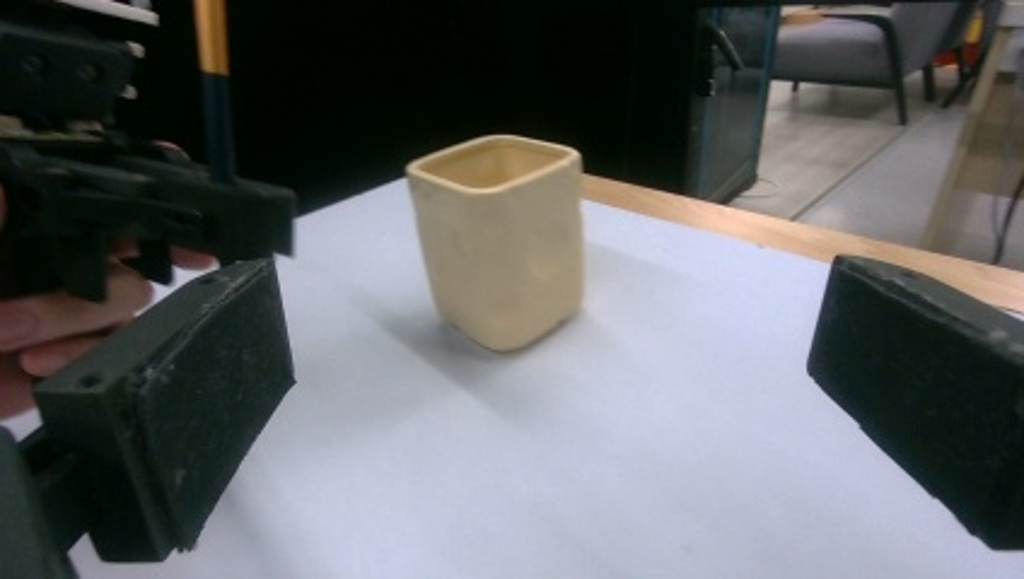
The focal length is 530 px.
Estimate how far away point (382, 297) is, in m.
0.40
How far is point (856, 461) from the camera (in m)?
0.24
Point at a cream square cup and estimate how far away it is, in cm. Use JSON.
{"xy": [513, 254], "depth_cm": 28.9}
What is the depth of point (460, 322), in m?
0.34
